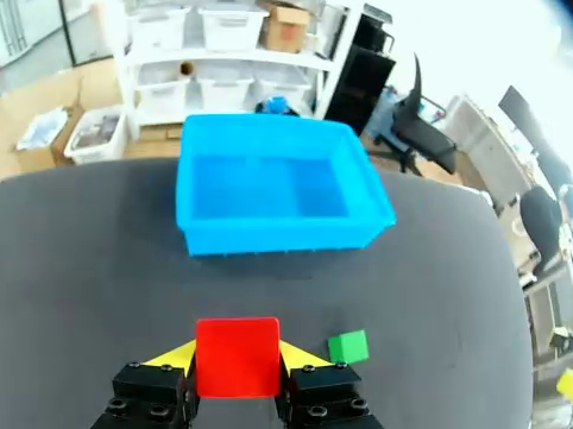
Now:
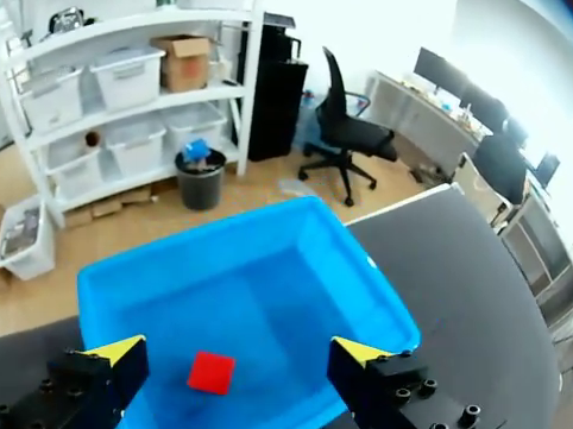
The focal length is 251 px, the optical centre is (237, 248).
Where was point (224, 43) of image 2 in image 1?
[323, 20]
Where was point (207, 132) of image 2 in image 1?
[290, 92]
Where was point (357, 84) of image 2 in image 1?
[441, 98]
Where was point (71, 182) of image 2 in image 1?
[156, 101]
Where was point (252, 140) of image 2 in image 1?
[329, 113]
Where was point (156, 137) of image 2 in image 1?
[243, 83]
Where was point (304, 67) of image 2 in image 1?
[392, 62]
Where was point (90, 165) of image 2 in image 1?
[178, 91]
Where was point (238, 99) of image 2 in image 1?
[325, 72]
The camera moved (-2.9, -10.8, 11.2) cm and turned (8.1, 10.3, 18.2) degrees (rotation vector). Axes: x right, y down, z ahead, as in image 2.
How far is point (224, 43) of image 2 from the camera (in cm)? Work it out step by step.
Same point in image 1: (323, 20)
Lens distortion: too large to triangulate
Depth ~ 113.0 cm
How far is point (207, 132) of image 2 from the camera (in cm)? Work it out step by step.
Same point in image 1: (290, 92)
Lens distortion: too large to triangulate
Depth ~ 119.1 cm
